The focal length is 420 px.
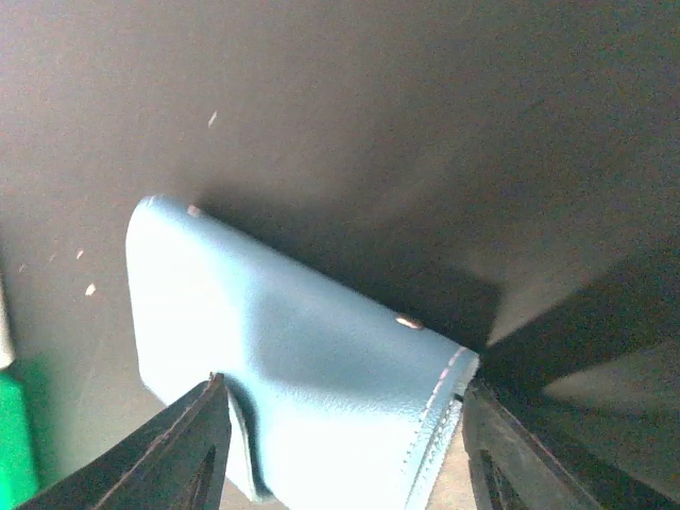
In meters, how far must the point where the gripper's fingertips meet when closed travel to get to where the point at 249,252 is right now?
0.04

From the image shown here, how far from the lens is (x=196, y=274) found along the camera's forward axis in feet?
0.36

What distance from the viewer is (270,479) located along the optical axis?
0.349ft

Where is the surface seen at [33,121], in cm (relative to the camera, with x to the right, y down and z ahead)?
(-13.9, -6.2, 18.9)

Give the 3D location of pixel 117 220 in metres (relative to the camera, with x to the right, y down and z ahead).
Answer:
(-0.088, -0.015, 0.167)

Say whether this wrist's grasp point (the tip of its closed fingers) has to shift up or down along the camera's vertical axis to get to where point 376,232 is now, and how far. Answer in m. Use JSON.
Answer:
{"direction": "up", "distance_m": 0.039}

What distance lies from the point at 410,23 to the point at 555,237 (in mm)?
52

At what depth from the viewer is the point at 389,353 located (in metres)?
0.08

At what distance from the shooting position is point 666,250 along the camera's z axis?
7.0 centimetres

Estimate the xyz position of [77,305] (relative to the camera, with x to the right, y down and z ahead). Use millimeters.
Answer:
(-131, 25, 209)

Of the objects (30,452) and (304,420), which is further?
(30,452)

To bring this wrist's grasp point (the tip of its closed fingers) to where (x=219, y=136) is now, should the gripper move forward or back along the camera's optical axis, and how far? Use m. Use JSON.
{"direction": "forward", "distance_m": 0.028}

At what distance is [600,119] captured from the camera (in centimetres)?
7.1

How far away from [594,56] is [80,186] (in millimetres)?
189

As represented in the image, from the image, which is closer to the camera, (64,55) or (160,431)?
(160,431)

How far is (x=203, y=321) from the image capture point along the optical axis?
112mm

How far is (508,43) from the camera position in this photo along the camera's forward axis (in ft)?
0.25

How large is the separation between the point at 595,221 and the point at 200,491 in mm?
90

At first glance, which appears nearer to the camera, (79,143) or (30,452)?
(79,143)

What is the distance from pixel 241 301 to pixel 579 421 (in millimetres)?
79

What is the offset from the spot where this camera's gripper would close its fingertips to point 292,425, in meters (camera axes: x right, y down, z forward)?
(-0.013, 0.006, 0.001)

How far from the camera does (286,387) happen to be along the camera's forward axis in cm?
9.6

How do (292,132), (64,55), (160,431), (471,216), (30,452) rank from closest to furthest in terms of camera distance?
(160,431) → (471,216) → (292,132) → (64,55) → (30,452)

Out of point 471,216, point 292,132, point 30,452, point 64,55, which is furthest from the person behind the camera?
point 30,452

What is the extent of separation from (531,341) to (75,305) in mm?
213

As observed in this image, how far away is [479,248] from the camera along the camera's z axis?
0.288ft

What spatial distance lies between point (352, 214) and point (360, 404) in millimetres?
45
